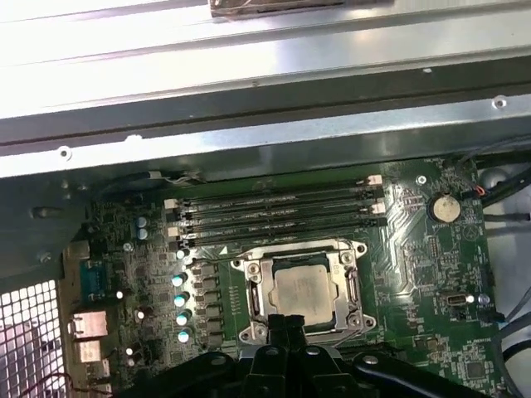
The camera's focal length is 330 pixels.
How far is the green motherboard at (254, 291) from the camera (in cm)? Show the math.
Real size ≈ 29.8 cm
Edge pixels: (86, 304), (491, 274)
Size in the image = √((491 - 86)² + (304 - 274)²) = 406 px
Distance = focal length · real size / size in the image = 330 · 29.8 / 406 = 24.2 cm
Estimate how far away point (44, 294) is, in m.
0.20
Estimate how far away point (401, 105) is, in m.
0.10
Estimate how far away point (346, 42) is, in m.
0.28
